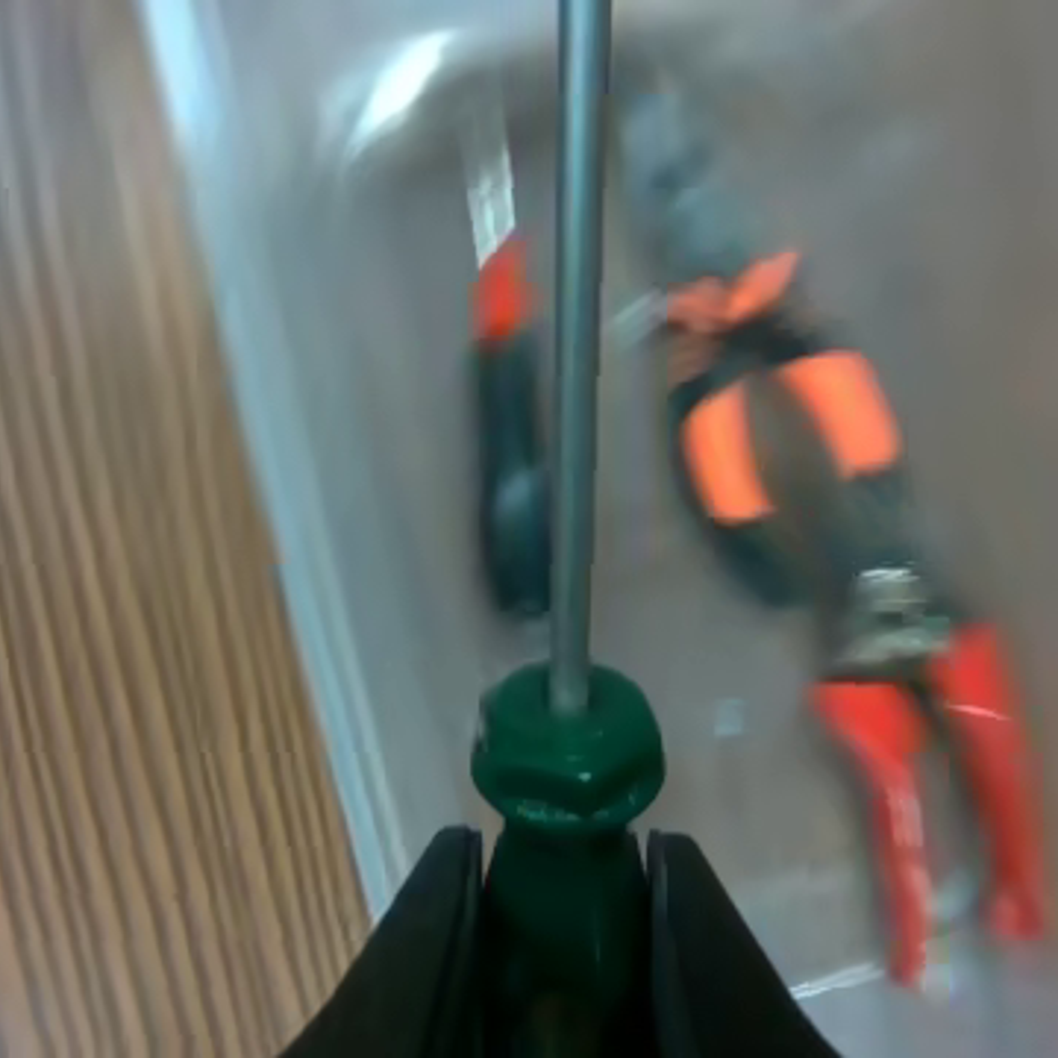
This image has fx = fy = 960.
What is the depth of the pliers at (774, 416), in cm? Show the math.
Actual size ≈ 27.5 cm
Opposite edges: (630, 82), (1000, 937)
Size in pixels = √((1000 − 630)² + (937 − 82)²) = 932 px
Distance = focal length × actual size ÷ size in pixels = 960 × 27.5 ÷ 932 = 28.3 cm
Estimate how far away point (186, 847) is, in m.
0.269
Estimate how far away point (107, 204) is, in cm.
26.1
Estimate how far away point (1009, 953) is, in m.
0.296
